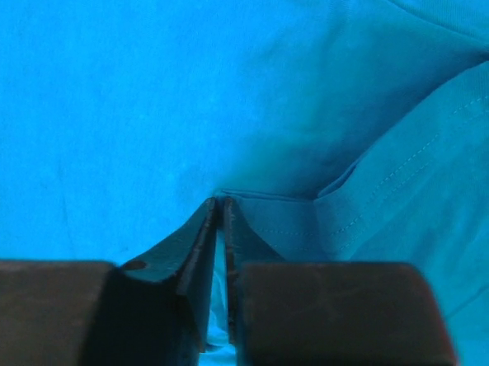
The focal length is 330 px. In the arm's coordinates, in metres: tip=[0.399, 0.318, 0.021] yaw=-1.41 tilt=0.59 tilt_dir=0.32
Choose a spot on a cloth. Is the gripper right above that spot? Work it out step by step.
Cloth: pixel (129, 96)
Spot straight below the gripper: (220, 205)
Gap right in the picture ~ -0.039 m
Gap up in the picture ~ 0.050 m
Picture right, in the arm's axes = (cos(yaw), sin(yaw)) = (cos(-1.41), sin(-1.41)) = (0.160, -0.987)
Picture up, in the arm's axes = (-sin(yaw), cos(yaw)) = (0.987, 0.160)
Move = gap right * picture right + gap up * picture up = -0.039 * (0.160, -0.987) + 0.050 * (0.987, 0.160) = (0.043, 0.046) m
Target = tip + move = (0.399, 0.318) + (0.043, 0.046) = (0.442, 0.364) m
Distance to move = sqrt(0.043**2 + 0.046**2) = 0.063 m
Lined up (within 0.02 m)? 0.063 >= 0.02, so no
